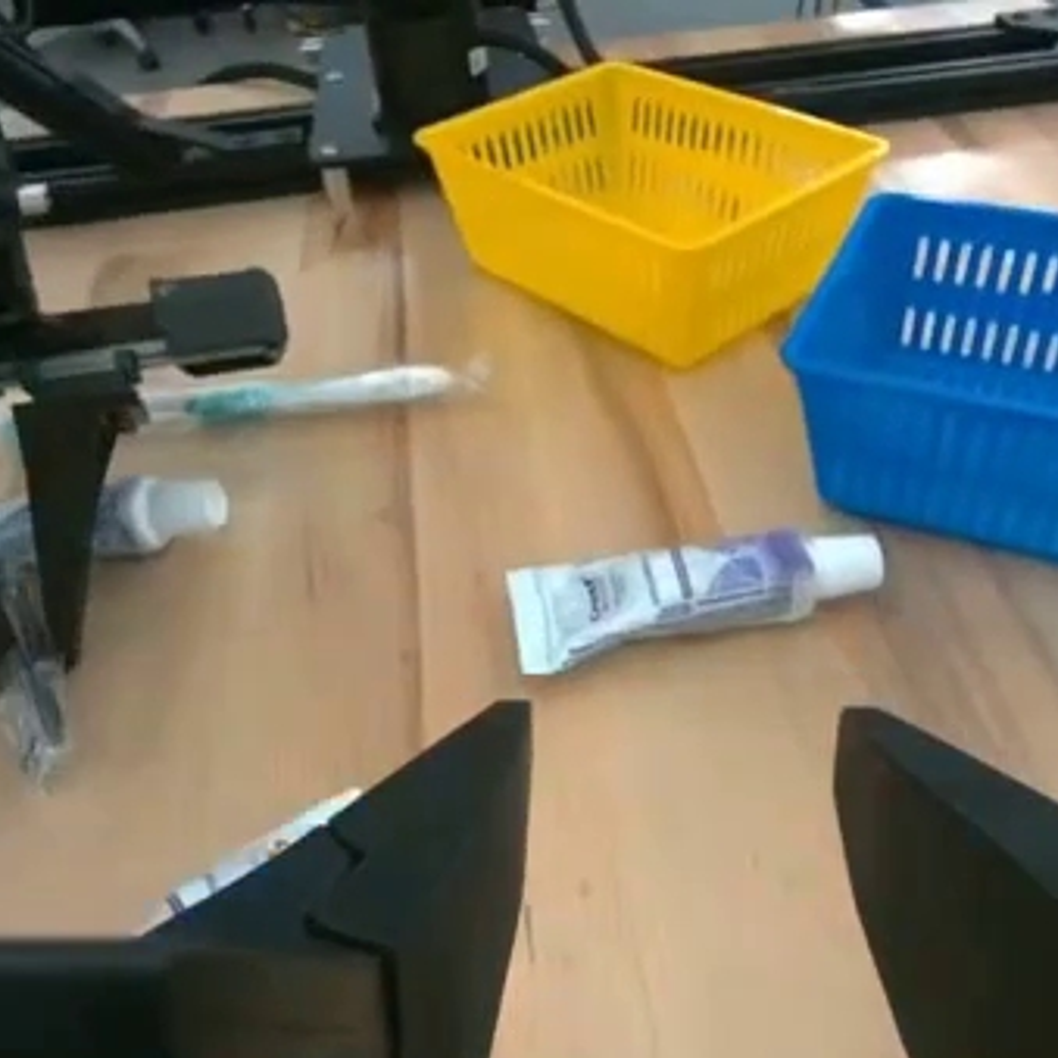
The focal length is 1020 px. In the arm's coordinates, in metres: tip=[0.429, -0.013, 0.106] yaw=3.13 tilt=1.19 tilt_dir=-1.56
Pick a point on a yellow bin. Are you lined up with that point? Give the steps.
Yellow bin: at (650, 191)
Going straight down, the gripper lands: below the image
Gap right in the image ≈ 0.001 m
Gap up in the image ≈ 0.379 m
Image right, in the arm's axes = (cos(yaw), sin(yaw)) = (cos(3.13), sin(3.13)) = (-1.000, 0.012)
Image up, in the arm's axes = (-sin(yaw), cos(yaw)) = (-0.012, -1.000)
Move = gap right × image right + gap up × image up = 0.001 × (-1.000, 0.012) + 0.379 × (-0.012, -1.000) = (-0.006, -0.379) m
New position = tip + move = (0.429, -0.013) + (-0.006, -0.379) = (0.423, -0.392) m
Distance to move = √((-0.006)² + (-0.379)²) = 0.379 m
Lined up (within 0.02 m)? 0.379 ≥ 0.02, so no
